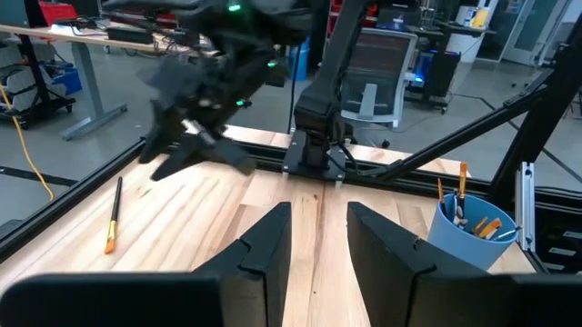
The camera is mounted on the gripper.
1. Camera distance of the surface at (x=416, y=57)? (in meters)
3.606m
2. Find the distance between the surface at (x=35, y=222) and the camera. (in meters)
0.406m
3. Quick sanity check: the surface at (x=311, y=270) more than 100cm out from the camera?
No
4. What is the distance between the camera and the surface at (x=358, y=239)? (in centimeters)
9.0cm
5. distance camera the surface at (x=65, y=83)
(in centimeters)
265.0cm
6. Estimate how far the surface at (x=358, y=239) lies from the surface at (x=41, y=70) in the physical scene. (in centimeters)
315.4cm
